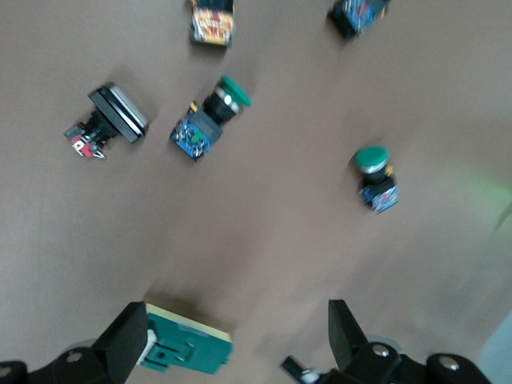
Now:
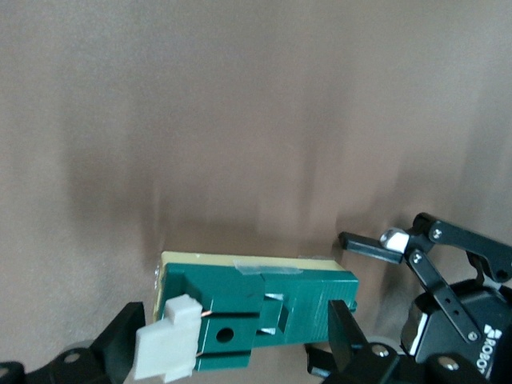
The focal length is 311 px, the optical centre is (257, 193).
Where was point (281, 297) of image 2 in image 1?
[193, 346]
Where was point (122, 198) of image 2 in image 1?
[138, 275]
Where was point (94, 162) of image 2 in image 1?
[134, 256]
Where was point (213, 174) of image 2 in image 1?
[185, 276]
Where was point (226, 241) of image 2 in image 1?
[177, 308]
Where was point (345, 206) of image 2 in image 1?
[246, 310]
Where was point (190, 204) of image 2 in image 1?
[168, 286]
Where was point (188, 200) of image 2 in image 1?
[168, 284]
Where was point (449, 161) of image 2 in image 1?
[313, 304]
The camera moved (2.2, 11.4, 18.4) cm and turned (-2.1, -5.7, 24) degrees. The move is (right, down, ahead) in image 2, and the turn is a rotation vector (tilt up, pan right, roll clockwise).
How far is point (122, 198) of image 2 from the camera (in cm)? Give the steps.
Match in image 1: (138, 275)
Lens distortion: small
With the camera's turn undone = (138, 275) rotated by (2.1, 5.7, -24) degrees = (212, 295)
Shift in y = 295 - 198 = 97 px
Pixels from centre = 295 - 193 = 102 px
Depth = (focal length * move down - pixels from centre * move ahead) / shift = (311 * 11.4 - 102 * 18.4) / 97 = (3545.4 - 1876.8) / 97 = 1668.6 / 97 = 17.2 cm
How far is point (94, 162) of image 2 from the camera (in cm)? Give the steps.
Match in image 1: (134, 256)
Lens distortion: small
With the camera's turn undone = (134, 256) rotated by (2.1, 5.7, -24) degrees = (201, 279)
Shift in y = 279 - 162 = 117 px
Pixels from centre = 279 - 193 = 86 px
Depth = (focal length * move down - pixels from centre * move ahead) / shift = (311 * 11.4 - 86 * 18.4) / 117 = (3545.4 - 1582.4) / 117 = 1963 / 117 = 16.8 cm
